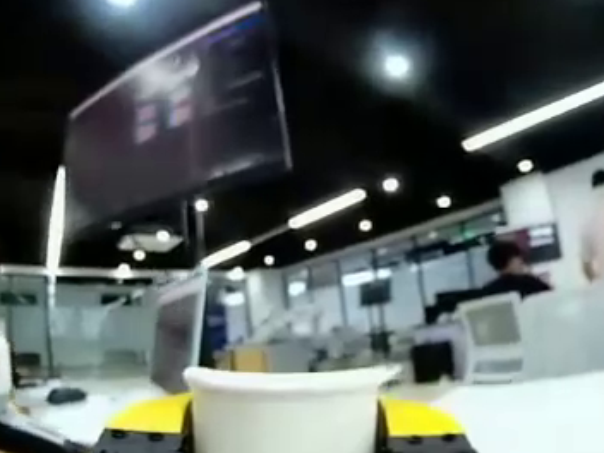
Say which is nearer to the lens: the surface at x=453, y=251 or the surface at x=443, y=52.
the surface at x=443, y=52

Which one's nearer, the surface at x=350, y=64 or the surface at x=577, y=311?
the surface at x=577, y=311

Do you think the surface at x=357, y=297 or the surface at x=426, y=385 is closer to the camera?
the surface at x=426, y=385

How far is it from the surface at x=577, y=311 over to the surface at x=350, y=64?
233 cm

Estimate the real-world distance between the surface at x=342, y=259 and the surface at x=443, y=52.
377 cm

